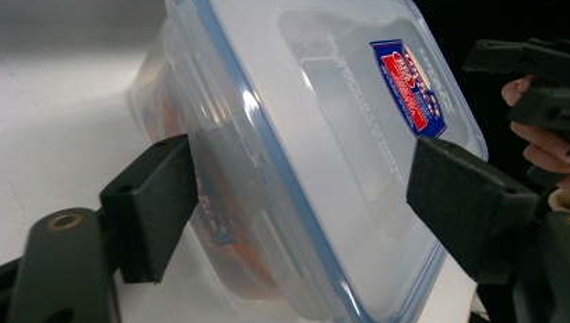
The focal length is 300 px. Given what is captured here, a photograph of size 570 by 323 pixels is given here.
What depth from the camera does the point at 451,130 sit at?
0.528 feet

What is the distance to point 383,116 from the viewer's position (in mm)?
115

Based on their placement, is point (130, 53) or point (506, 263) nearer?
point (506, 263)

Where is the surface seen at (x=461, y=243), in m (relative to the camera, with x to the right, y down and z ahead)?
(0.045, 0.021, 0.077)

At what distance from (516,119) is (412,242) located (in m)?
0.151

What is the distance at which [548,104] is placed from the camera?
182mm

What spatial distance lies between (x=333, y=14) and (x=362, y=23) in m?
0.022

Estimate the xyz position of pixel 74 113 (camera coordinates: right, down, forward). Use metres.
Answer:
(-0.076, -0.017, 0.108)

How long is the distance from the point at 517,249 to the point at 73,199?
12.7 cm

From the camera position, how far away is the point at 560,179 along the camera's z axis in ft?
0.861

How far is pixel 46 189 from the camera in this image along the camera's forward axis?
95 millimetres

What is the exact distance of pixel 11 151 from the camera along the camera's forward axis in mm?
93

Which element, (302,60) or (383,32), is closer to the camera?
(302,60)

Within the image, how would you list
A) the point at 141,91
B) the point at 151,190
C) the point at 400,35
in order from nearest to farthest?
the point at 151,190, the point at 141,91, the point at 400,35

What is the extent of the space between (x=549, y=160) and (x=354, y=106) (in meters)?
0.244

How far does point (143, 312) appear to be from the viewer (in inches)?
4.00

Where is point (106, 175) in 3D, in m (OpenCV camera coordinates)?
(-0.064, 0.005, 0.108)

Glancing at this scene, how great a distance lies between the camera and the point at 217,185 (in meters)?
0.087

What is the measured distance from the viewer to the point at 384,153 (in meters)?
0.106

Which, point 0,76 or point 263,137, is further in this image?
point 0,76

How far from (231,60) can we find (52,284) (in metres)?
0.058

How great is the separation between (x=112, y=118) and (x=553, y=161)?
0.317m

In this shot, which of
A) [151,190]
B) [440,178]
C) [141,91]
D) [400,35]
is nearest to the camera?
[151,190]
